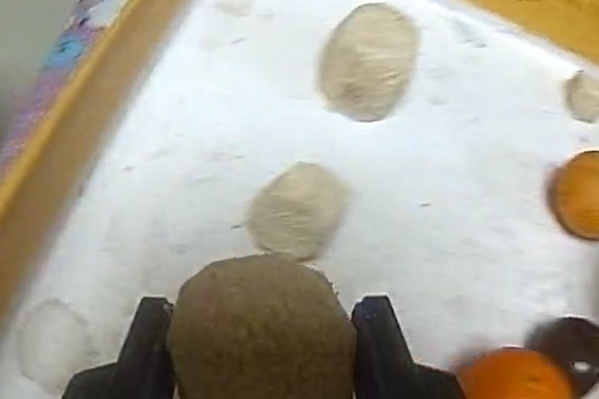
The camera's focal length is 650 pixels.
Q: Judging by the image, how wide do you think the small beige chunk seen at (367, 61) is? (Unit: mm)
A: 29 mm wide.
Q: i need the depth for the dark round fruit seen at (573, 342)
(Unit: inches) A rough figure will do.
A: Roughly 7 in from the viewpoint.
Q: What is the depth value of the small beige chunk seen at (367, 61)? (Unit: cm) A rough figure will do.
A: I'd say 20 cm.
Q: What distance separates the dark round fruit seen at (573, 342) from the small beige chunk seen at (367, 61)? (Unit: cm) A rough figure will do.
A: About 11 cm apart.
